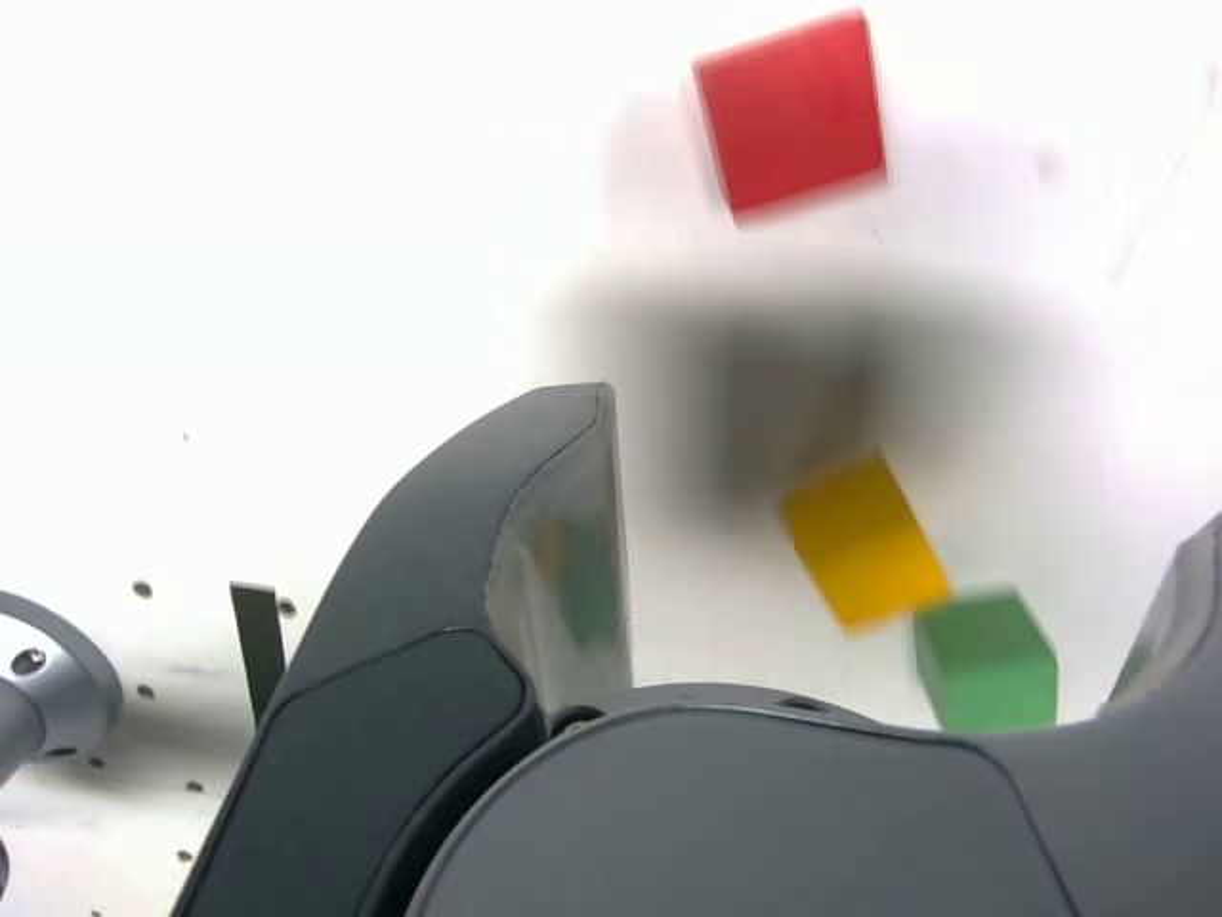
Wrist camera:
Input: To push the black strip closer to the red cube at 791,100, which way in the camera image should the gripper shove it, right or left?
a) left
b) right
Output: b
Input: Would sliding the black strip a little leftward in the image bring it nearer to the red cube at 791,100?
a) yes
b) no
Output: b
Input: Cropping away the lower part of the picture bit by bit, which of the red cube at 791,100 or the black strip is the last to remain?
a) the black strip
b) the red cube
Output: b
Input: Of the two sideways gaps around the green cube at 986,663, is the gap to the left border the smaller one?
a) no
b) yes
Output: a
